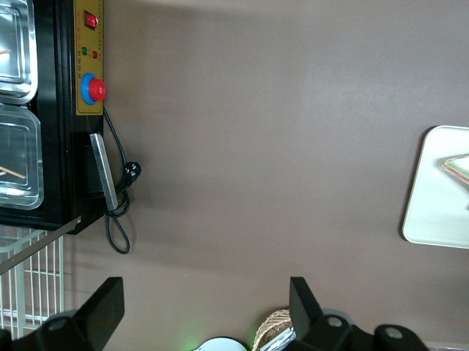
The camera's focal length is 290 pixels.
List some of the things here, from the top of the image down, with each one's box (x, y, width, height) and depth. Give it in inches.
1. black electric oven: [0, 0, 106, 233], 18.0 in
2. clear plastic container: [0, 105, 43, 105], 19.4 in
3. white rectangular tray: [402, 126, 67, 123], 23.5 in
4. white wire basket: [0, 226, 64, 113], 27.6 in
5. wicker basket: [252, 309, 40, 42], 25.3 in

